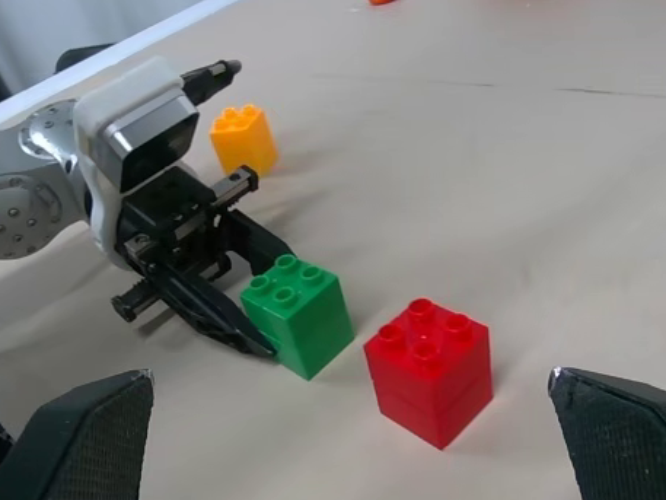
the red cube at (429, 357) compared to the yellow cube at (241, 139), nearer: the red cube
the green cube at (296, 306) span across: 3.7 cm
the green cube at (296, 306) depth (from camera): 22.8 cm
